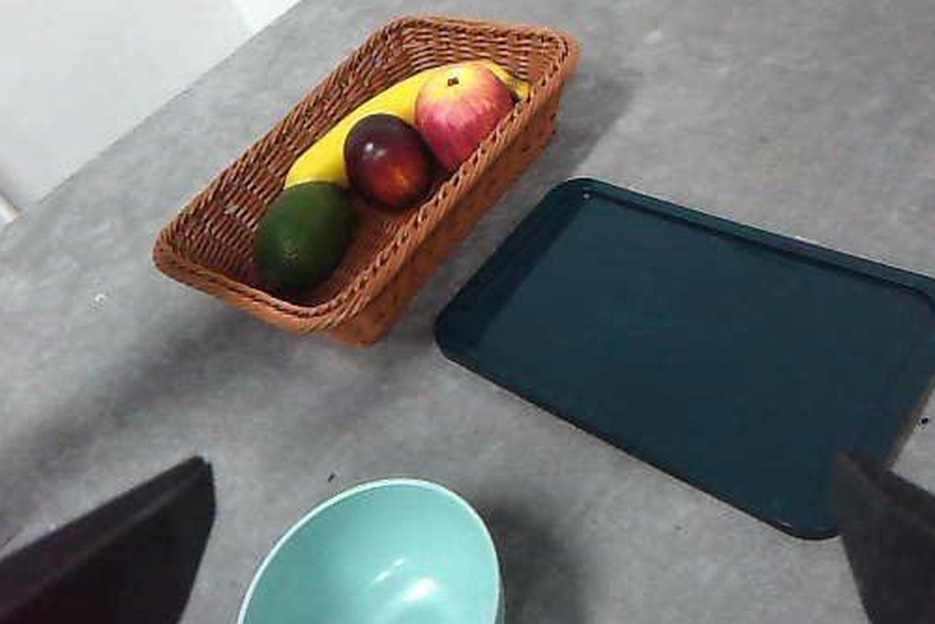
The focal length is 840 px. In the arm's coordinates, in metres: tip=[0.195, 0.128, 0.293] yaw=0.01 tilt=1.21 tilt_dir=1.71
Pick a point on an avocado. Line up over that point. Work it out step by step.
Avocado: at (306, 238)
Where the gripper would land: below the image
Error right in the image ≈ -0.208 m
Error up in the image ≈ 0.342 m
Image right, in the arm's axes = (cos(yaw), sin(yaw)) = (cos(0.01), sin(0.01)) = (1.000, 0.010)
Image up, in the arm's axes = (-sin(yaw), cos(yaw)) = (-0.010, 1.000)
Move = error right * image right + error up * image up = -0.208 * (1.000, 0.010) + 0.342 * (-0.010, 1.000) = (-0.211, 0.340) m
Target = tip + move = (0.195, 0.128) + (-0.211, 0.340) = (-0.016, 0.468) m
Length of the move = sqrt((-0.211)^2 + 0.340^2) = 0.400 m
Lined up to begin with (within 0.02 m)? 0.400 >= 0.02, so no
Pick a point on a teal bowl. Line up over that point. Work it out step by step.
Teal bowl: at (370, 611)
Where the gripper would land: below the image
Error right in the image ≈ -0.157 m
Error up in the image ≈ 0.118 m
Image right, in the arm's axes = (cos(yaw), sin(yaw)) = (cos(0.01), sin(0.01)) = (1.000, 0.010)
Image up, in the arm's axes = (-sin(yaw), cos(yaw)) = (-0.010, 1.000)
Move = error right * image right + error up * image up = -0.157 * (1.000, 0.010) + 0.118 * (-0.010, 1.000) = (-0.158, 0.116) m
Target = tip + move = (0.195, 0.128) + (-0.158, 0.116) = (0.037, 0.244) m
Length of the move = sqrt((-0.158)^2 + 0.116^2) = 0.196 m
Lined up to begin with (within 0.02 m)? 0.196 >= 0.02, so no
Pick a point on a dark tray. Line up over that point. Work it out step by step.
Dark tray: at (705, 347)
Where the gripper would land: below the image
Error right in the image ≈ 0.023 m
Error up in the image ≈ 0.242 m
Image right, in the arm's axes = (cos(yaw), sin(yaw)) = (cos(0.01), sin(0.01)) = (1.000, 0.010)
Image up, in the arm's axes = (-sin(yaw), cos(yaw)) = (-0.010, 1.000)
Move = error right * image right + error up * image up = 0.023 * (1.000, 0.010) + 0.242 * (-0.010, 1.000) = (0.021, 0.242) m
Target = tip + move = (0.195, 0.128) + (0.021, 0.242) = (0.216, 0.370) m
Length of the move = sqrt(0.021^2 + 0.242^2) = 0.243 m
Lined up to begin with (within 0.02 m)? 0.243 >= 0.02, so no
